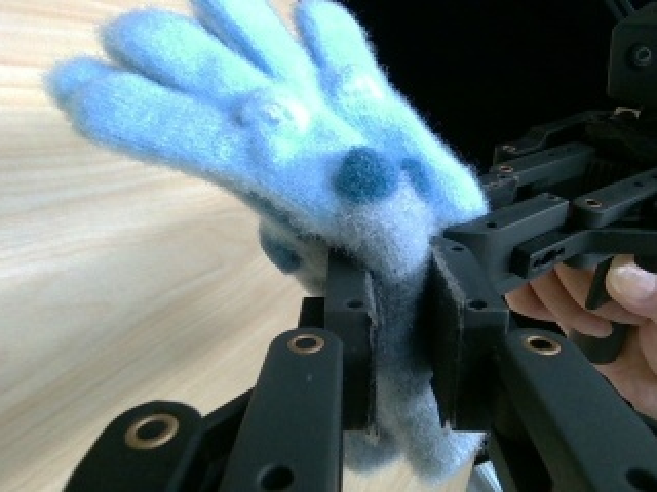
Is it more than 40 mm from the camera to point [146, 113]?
Yes.
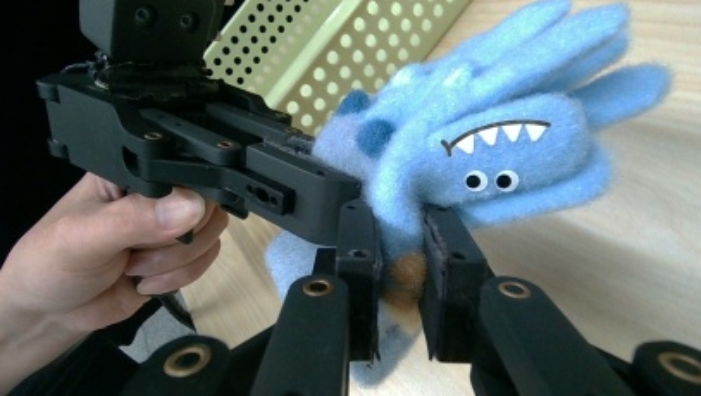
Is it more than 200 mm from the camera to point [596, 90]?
No.
